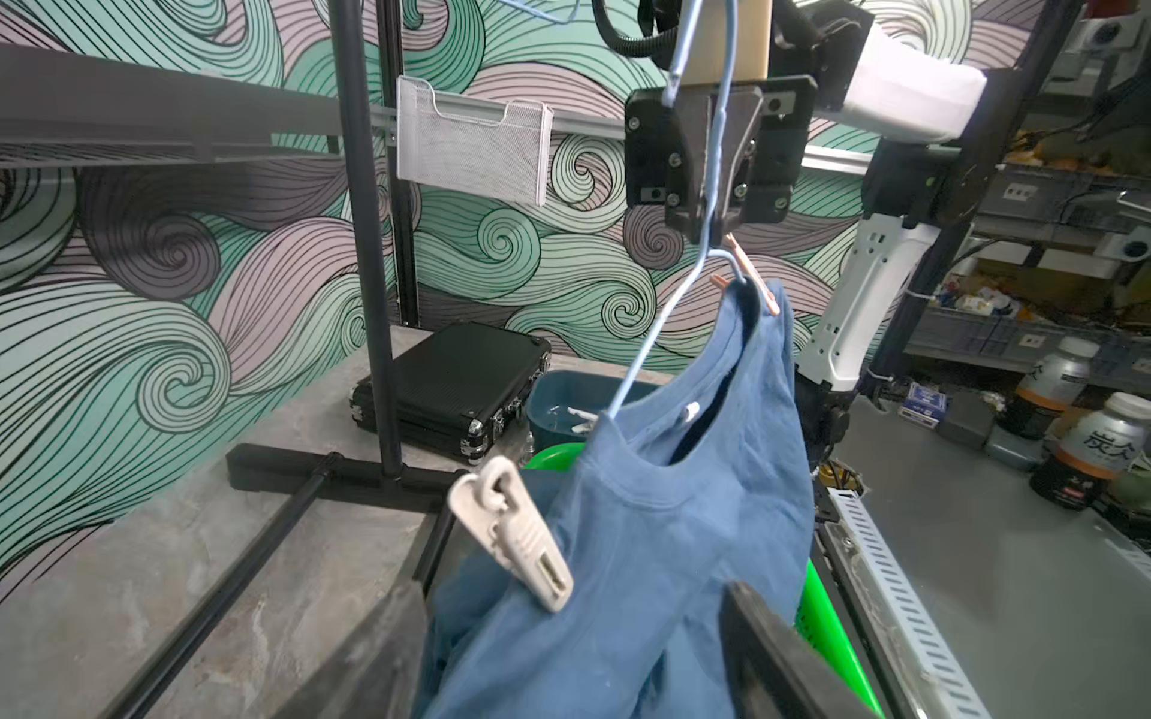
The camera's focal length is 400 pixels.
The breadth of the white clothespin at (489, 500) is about 18 mm.
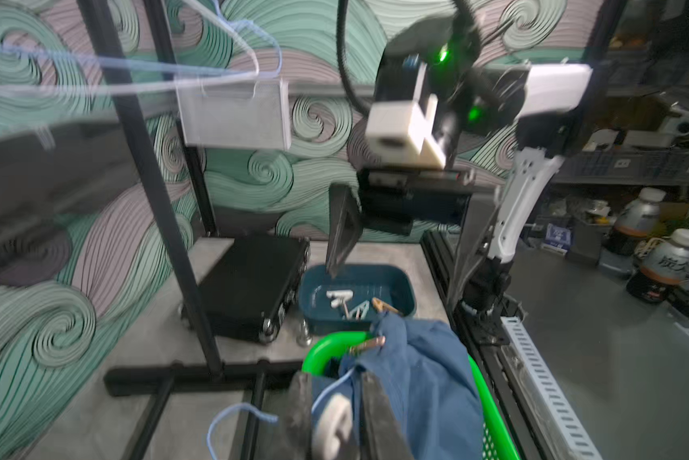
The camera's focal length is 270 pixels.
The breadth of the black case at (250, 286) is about 217 mm.
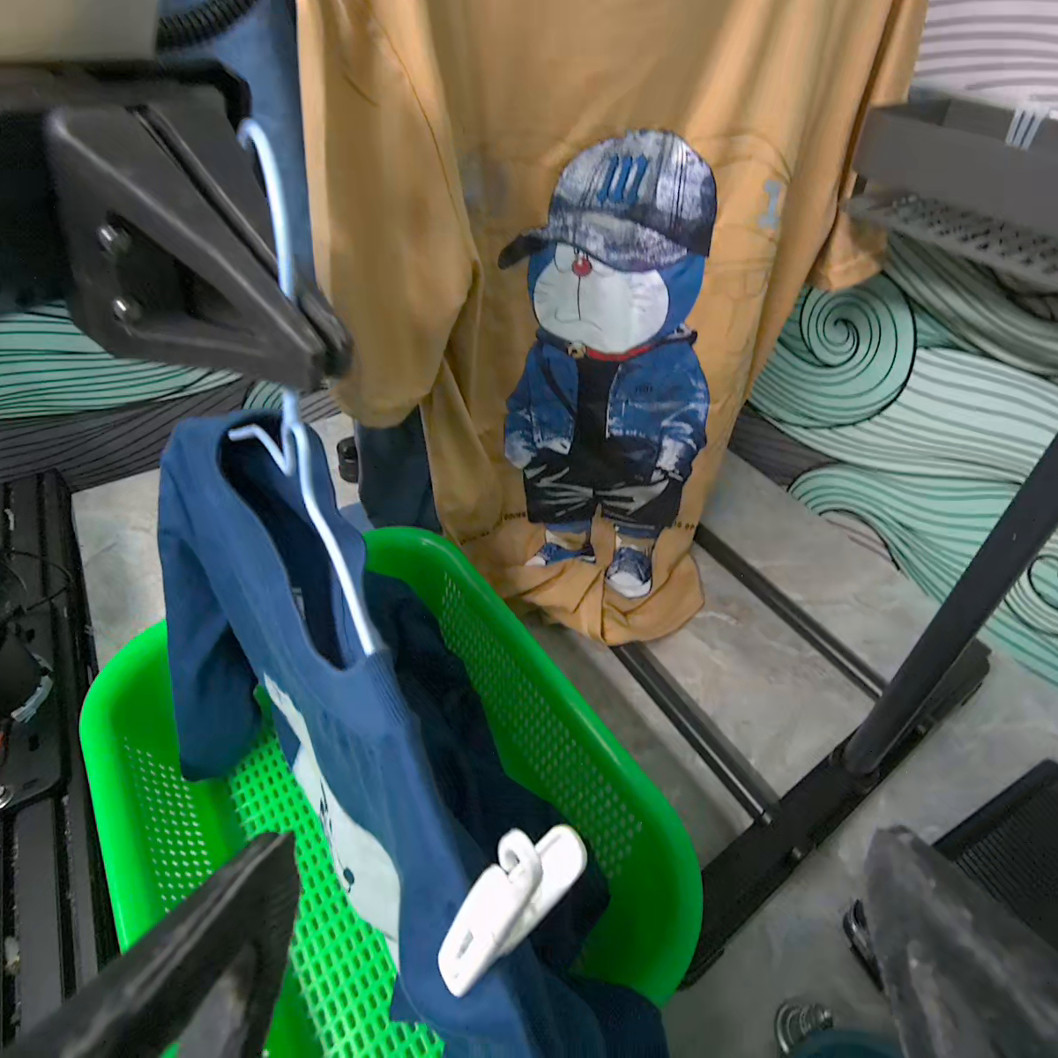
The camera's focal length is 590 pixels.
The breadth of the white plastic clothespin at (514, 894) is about 19 mm.
